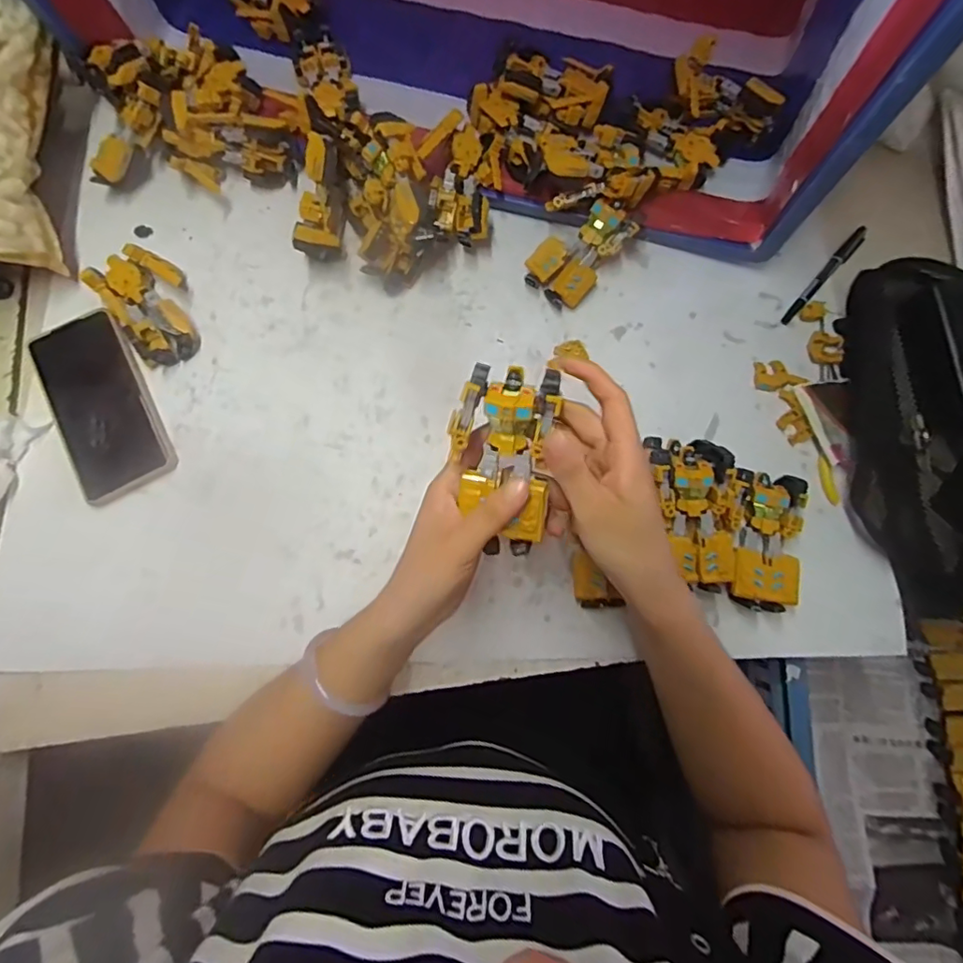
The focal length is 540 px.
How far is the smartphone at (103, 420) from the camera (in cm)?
47.2
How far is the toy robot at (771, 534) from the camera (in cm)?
44.3
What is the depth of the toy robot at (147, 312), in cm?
48.8
